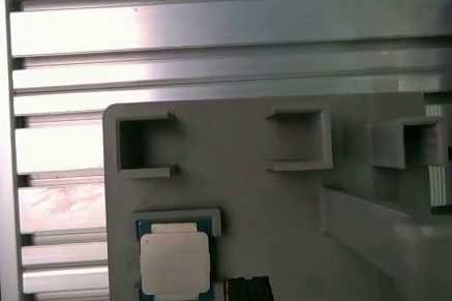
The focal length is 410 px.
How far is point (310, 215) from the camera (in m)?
0.273
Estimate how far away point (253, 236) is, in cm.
27.2
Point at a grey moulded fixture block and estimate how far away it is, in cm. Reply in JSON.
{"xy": [417, 145], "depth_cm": 25.8}
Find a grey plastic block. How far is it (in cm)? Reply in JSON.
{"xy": [435, 256], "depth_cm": 13.5}
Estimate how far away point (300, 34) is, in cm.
28.3
